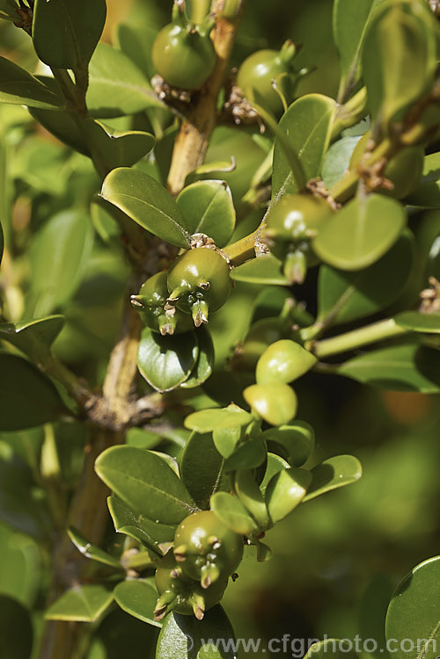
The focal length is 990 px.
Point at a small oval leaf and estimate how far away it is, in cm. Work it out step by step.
Location: (303, 140)
Opposite edges: (274, 198), (321, 94)
Apparent size = √((321 − 274)² + (198 − 94)²) = 114 px
Physical size ≈ 1.2 cm
Depth = focal length × physical size ÷ apparent size = 990 × 1.2 ÷ 114 = 10.4 cm
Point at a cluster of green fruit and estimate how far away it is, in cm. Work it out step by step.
Location: (197, 566)
Opposite edges: (160, 619), (220, 521)
Apparent size = √((220 − 160)² + (619 − 521)²) = 115 px
Physical size ≈ 1.2 cm
Depth = focal length × physical size ÷ apparent size = 990 × 1.2 ÷ 115 = 10.3 cm
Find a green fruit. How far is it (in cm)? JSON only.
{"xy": [295, 232], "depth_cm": 9.6}
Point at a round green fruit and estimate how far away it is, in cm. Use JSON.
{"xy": [199, 283], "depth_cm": 10.5}
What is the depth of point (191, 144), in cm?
13.7
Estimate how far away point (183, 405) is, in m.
0.14
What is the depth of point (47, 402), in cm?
13.6
